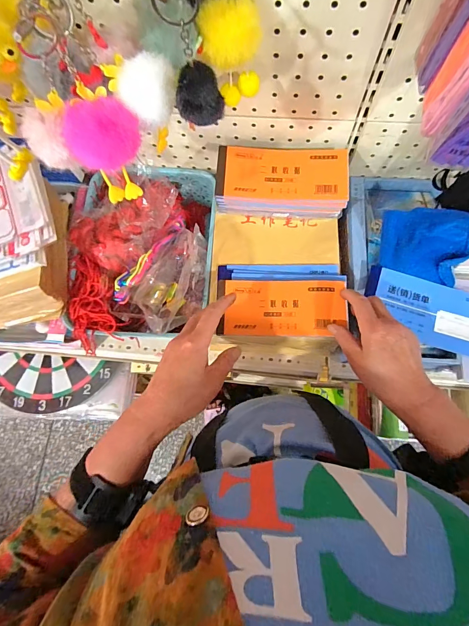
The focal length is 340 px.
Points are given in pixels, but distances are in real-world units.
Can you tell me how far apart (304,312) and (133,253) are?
253 mm

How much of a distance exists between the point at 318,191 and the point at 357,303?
155 mm

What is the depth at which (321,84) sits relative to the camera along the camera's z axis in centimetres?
35.9

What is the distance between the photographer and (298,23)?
0.298 meters

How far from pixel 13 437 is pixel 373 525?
143.3 cm

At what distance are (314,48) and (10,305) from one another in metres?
0.464

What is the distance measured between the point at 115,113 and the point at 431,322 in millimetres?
440

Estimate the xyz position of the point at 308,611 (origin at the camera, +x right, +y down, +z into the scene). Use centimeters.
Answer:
(4.0, 15.7, 19.2)

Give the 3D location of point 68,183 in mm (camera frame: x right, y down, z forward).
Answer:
(-271, -215, 556)

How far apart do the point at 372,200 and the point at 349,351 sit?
25.7 cm

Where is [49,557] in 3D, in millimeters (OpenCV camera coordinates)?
(-154, 203, 308)

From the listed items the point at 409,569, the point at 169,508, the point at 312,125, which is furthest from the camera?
the point at 312,125

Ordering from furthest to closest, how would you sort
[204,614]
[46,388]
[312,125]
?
[46,388], [312,125], [204,614]

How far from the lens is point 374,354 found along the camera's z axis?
14.81 inches

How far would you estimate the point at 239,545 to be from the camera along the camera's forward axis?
0.709 feet

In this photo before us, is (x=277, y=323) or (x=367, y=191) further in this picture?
(x=367, y=191)

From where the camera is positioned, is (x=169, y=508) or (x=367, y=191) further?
(x=367, y=191)

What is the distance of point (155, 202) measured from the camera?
0.501m

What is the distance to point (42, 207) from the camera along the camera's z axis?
419 mm

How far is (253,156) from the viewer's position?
44.4 cm

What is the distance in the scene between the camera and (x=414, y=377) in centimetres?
36.3

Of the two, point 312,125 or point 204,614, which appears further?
point 312,125

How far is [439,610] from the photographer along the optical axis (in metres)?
0.190
